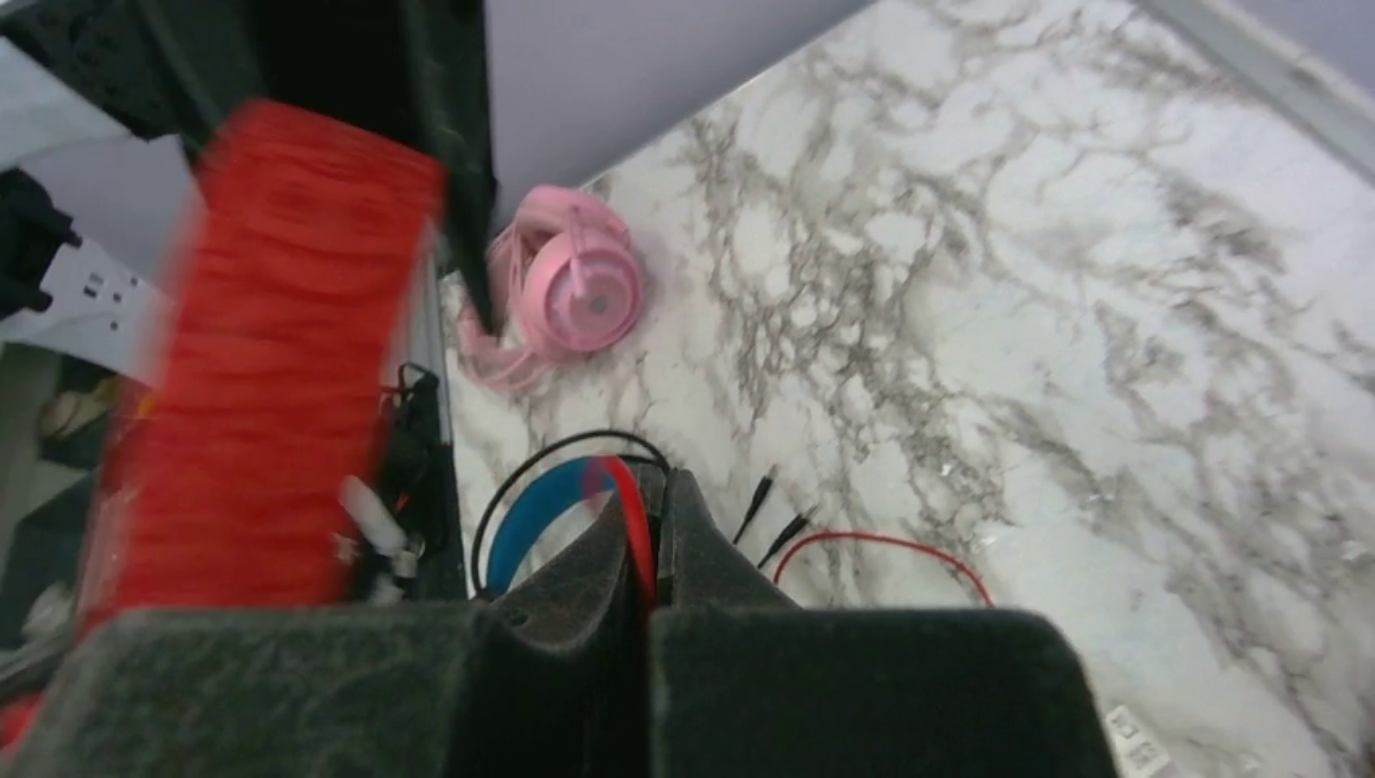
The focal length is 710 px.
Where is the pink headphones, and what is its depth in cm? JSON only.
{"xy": [565, 271], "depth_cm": 57.8}
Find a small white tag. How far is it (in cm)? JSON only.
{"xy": [1134, 733], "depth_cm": 35.8}
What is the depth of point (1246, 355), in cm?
41.8
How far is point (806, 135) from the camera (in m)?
0.654
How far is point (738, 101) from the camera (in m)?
0.718
